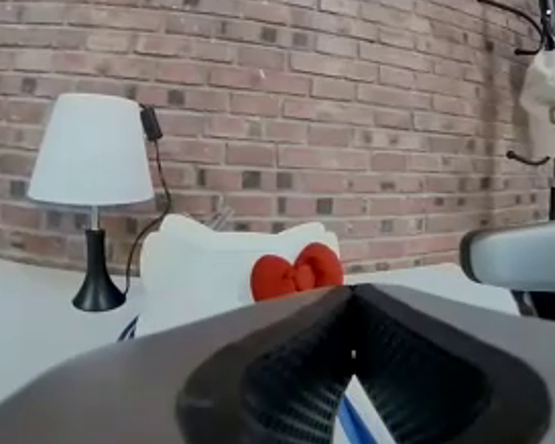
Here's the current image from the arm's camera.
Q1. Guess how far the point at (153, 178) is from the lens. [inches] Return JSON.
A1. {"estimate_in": 27.2}

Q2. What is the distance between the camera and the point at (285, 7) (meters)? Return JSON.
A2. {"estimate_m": 0.643}

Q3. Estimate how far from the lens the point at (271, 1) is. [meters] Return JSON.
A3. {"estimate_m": 0.635}

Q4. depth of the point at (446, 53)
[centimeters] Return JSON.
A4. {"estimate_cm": 72.7}

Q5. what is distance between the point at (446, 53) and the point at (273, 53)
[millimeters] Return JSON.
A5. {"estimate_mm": 532}

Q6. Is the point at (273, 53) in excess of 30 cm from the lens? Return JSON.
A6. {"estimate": true}

